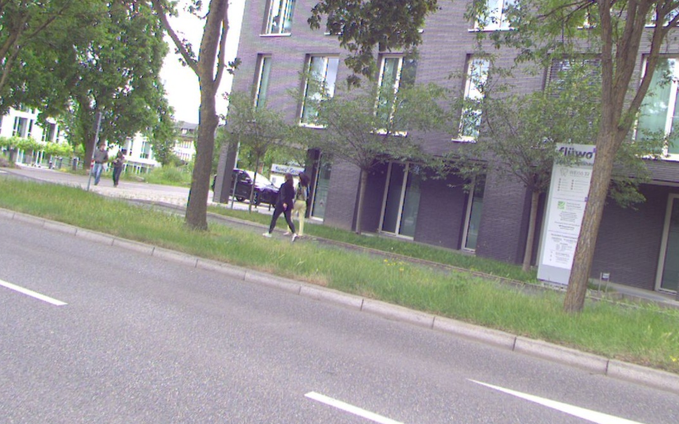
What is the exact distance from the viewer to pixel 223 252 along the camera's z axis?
33.5 ft

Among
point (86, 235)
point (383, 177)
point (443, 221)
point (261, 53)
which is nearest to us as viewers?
point (86, 235)

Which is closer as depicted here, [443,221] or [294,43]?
[443,221]

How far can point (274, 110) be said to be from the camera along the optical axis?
2502 cm

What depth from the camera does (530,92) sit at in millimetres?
18307

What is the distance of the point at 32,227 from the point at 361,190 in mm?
12270

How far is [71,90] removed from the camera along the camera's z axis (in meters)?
34.9

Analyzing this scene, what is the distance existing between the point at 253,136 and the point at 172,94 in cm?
2049

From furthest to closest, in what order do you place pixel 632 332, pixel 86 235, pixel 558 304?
pixel 86 235 → pixel 558 304 → pixel 632 332

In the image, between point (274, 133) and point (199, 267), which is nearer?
point (199, 267)

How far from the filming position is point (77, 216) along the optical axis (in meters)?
12.6

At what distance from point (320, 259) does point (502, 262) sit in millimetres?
6997

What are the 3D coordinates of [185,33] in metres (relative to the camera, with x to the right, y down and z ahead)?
(-3.20, -3.58, 13.18)

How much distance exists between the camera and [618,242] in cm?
1777

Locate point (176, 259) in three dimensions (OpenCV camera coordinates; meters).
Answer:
(-2.49, 0.70, 9.89)

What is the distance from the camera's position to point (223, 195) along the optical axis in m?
26.8

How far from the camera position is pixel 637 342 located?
6.99 meters

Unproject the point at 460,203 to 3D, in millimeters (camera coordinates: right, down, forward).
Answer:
(4136, -280, 21091)

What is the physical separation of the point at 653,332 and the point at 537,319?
1.28 m

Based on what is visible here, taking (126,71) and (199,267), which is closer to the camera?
(199,267)

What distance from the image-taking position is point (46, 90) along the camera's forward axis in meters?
32.2

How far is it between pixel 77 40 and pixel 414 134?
10778 millimetres

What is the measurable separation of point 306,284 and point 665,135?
10.2m
